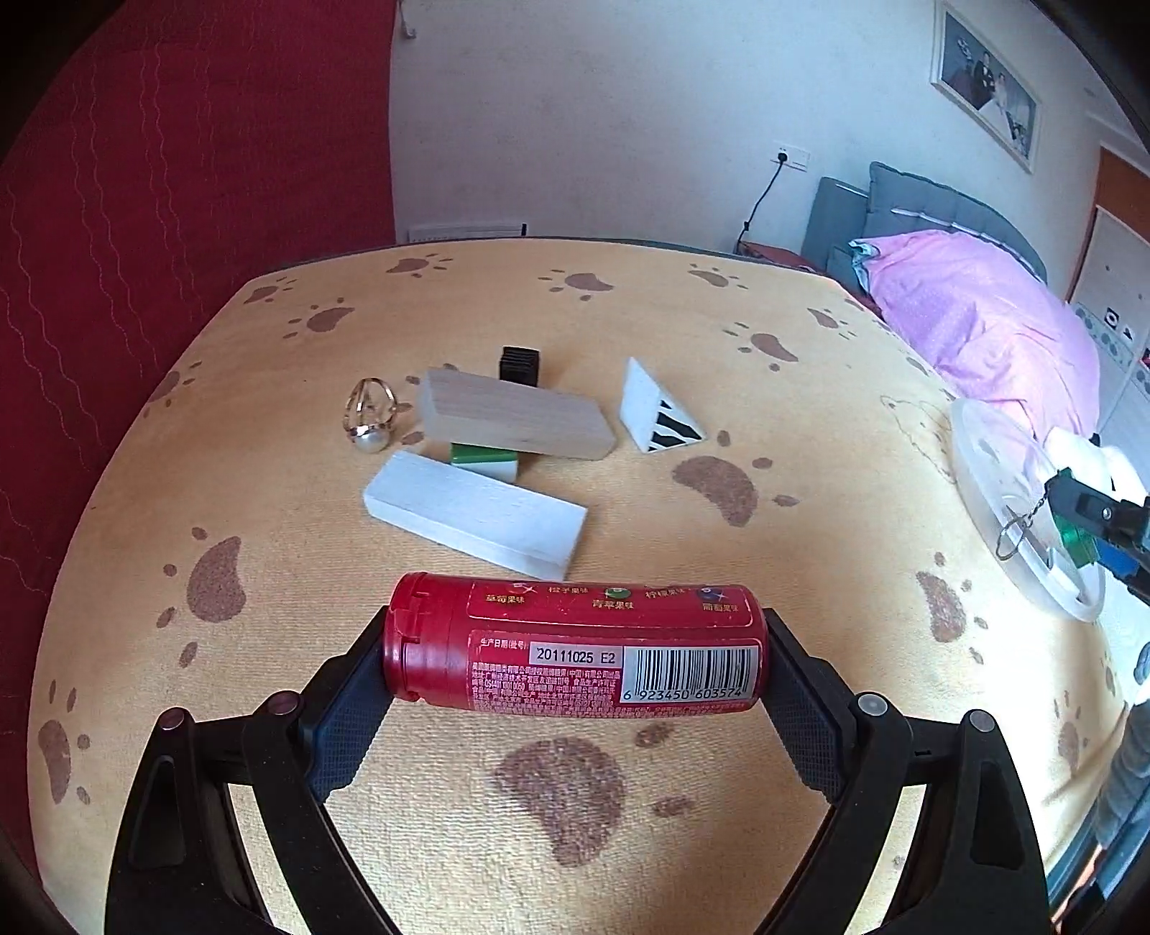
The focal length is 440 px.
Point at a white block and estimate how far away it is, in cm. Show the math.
Location: (493, 521)
Opposite edges: (460, 550), (483, 476)
Size in pixels = sqrt((483 - 460)**2 + (550 - 476)**2) = 77 px
Real size ~ 3.2 cm
Depth = focal length * real size / size in pixels = 440 * 3.2 / 77 = 18.3 cm
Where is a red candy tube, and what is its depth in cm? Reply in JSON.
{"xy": [476, 644], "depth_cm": 9.0}
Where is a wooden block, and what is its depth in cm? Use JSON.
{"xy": [461, 407], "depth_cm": 16.4}
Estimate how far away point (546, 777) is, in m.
0.120
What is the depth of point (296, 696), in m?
0.067
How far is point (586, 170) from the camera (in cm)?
120.4
